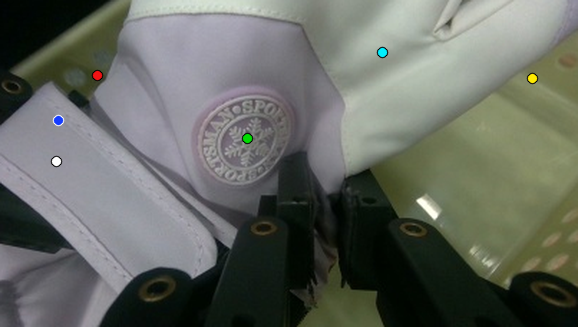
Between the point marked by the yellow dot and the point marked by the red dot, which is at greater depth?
The point marked by the yellow dot
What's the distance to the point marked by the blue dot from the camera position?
3.1 inches
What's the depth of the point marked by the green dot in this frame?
3.3 inches
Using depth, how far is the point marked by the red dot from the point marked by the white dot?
3.9 inches
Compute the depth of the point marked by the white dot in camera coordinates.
3.0 inches
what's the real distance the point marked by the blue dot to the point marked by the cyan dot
3.3 inches
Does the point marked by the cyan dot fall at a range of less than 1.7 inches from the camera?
No
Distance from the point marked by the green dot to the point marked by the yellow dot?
7.3 inches
